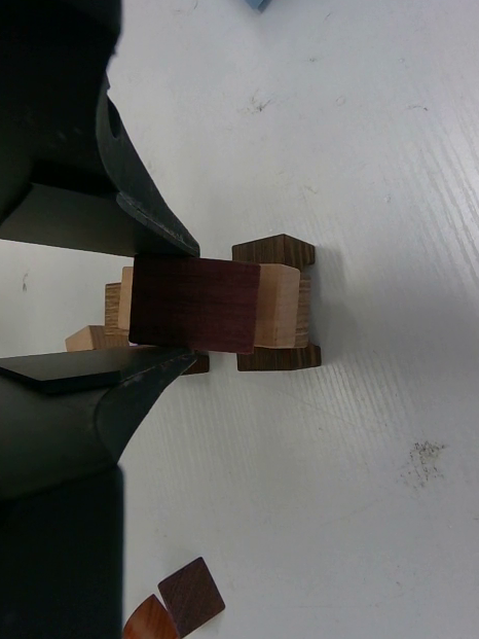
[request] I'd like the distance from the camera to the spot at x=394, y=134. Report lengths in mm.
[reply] 177mm
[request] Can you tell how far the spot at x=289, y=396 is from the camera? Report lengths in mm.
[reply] 205mm
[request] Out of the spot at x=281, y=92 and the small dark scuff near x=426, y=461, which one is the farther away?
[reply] the spot at x=281, y=92
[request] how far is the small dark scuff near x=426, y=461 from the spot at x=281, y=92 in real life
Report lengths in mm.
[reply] 193mm
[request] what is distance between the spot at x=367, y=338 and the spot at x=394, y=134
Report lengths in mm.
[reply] 91mm
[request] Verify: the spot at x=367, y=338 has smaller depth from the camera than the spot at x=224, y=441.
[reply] yes
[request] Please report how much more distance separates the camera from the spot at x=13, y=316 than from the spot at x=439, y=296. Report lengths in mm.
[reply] 219mm
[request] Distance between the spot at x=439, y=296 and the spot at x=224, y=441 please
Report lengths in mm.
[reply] 136mm
